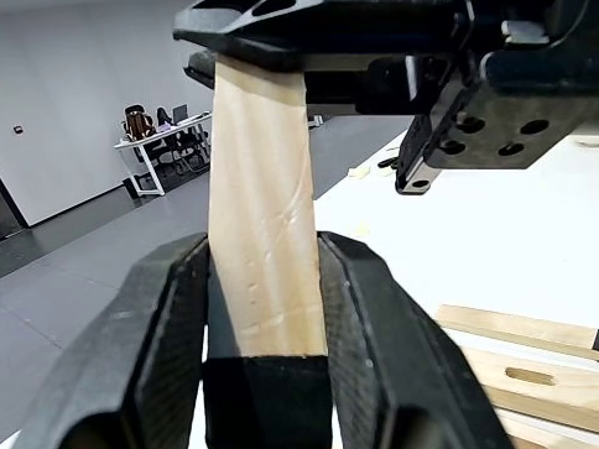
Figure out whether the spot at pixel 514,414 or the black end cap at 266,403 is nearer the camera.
the black end cap at 266,403

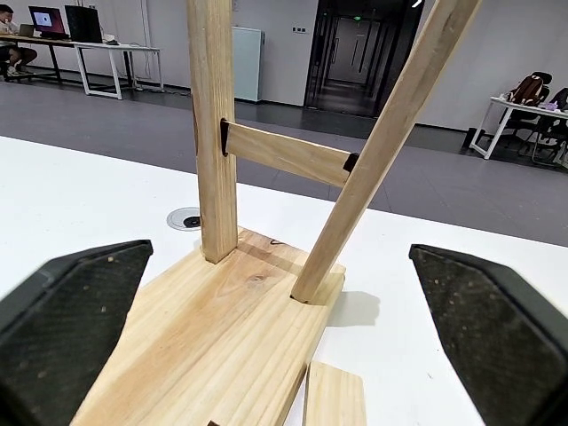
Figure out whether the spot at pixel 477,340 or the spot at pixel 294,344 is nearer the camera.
the spot at pixel 477,340

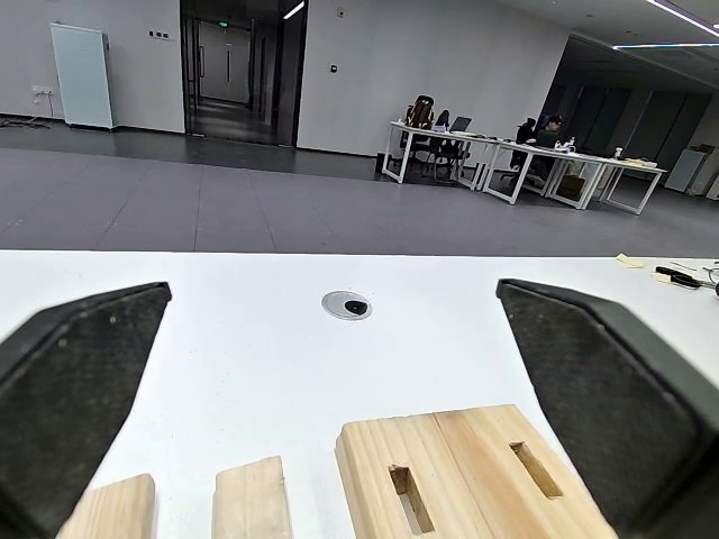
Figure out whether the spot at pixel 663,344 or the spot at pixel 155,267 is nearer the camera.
the spot at pixel 663,344

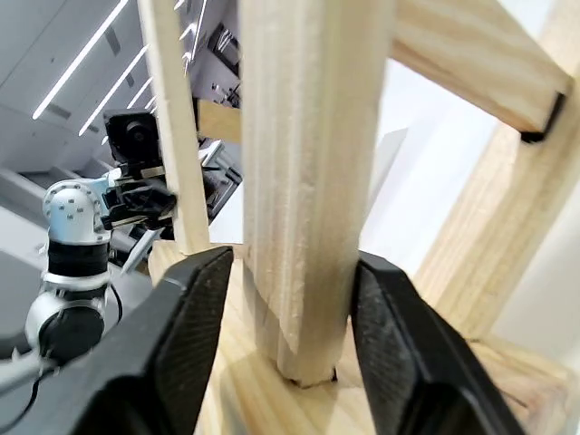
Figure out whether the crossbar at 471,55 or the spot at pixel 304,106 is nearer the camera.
the spot at pixel 304,106

